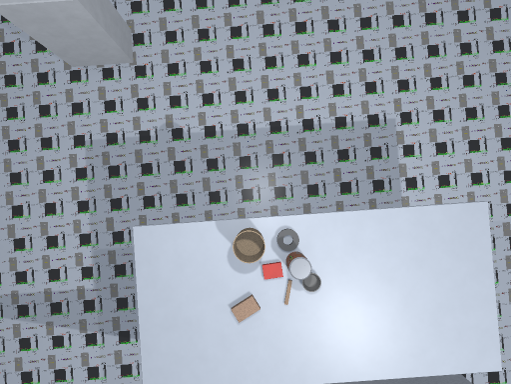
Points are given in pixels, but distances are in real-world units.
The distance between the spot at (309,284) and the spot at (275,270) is 12.0 cm.
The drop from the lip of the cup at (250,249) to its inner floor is 12.3 cm.
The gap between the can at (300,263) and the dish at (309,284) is 1.3 cm.
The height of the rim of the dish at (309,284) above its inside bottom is 2.2 cm.
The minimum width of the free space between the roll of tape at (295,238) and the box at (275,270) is 3.9 cm.
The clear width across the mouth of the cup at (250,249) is 8.9 cm.
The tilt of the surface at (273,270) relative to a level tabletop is 0°.
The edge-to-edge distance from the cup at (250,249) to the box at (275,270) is 3.6 cm.
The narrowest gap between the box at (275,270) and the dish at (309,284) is 6.0 cm.
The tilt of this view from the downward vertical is 1°.
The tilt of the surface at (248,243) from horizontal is 0°.
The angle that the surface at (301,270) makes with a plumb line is 90°.
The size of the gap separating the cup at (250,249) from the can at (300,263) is 8.1 cm.
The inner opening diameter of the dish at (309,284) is 5.4 cm.
